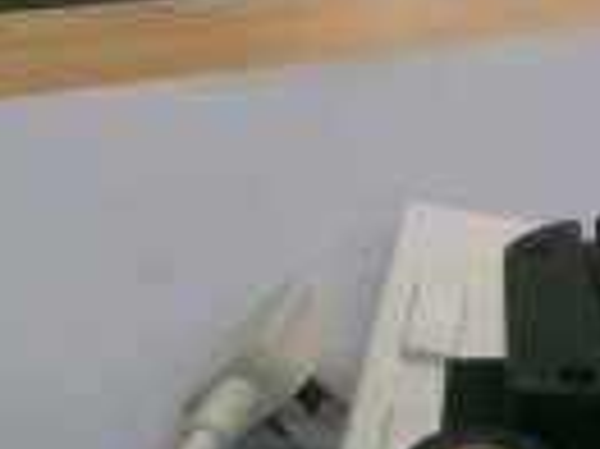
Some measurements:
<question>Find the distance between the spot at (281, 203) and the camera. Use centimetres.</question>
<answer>33.2 centimetres.</answer>
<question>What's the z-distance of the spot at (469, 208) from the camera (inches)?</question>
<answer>I'd say 13.1 inches.</answer>
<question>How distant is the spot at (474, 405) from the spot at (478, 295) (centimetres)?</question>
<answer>I get 18.6 centimetres.</answer>
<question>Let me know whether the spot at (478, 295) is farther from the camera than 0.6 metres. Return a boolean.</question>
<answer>false</answer>
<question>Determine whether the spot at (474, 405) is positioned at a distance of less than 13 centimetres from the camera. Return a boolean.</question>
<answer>true</answer>
